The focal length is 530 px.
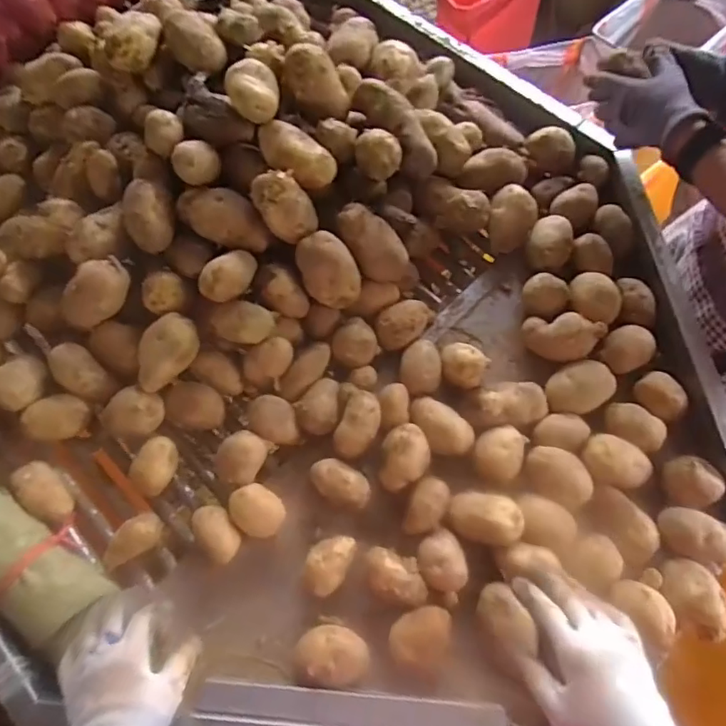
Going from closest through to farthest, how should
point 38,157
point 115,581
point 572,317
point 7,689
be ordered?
point 7,689 < point 115,581 < point 572,317 < point 38,157

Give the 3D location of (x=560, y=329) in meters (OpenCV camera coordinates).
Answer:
(0.246, -0.041, 0.656)

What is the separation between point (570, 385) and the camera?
0.632 m

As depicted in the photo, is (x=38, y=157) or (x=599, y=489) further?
(x=38, y=157)

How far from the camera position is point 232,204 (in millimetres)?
632

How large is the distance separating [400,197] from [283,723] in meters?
0.630

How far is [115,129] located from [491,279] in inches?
22.41

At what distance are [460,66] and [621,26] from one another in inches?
24.48

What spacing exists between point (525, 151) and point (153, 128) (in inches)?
20.65

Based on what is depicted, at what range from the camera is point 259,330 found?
2.042 feet

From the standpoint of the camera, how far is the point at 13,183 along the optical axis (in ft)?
2.429

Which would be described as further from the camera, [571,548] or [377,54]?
[377,54]

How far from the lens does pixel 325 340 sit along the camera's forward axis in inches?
26.47

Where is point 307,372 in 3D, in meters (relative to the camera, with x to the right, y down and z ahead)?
(-0.069, 0.012, 0.649)

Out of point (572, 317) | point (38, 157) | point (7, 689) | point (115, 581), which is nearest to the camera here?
point (7, 689)

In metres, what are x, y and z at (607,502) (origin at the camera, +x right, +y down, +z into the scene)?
(0.271, 0.155, 0.585)

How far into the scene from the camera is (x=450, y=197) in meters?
0.707

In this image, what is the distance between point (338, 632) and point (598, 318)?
1.573ft

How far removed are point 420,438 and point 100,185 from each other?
20.43 inches

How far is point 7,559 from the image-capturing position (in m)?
0.532

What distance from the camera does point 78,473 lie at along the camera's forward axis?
647 mm

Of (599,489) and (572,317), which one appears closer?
(599,489)

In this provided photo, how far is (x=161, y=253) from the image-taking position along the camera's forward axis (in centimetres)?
66.7
